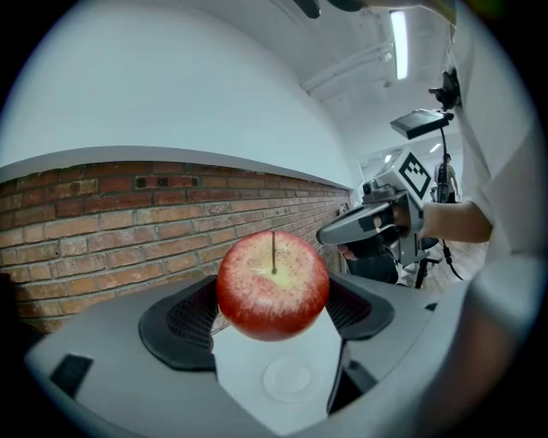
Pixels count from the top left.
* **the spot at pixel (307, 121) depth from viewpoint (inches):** 42.1
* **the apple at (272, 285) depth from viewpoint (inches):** 2.4
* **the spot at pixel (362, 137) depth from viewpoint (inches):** 91.3
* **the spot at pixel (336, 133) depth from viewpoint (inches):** 87.7
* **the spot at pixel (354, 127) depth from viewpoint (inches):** 93.0
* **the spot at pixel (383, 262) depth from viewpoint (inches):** 32.5
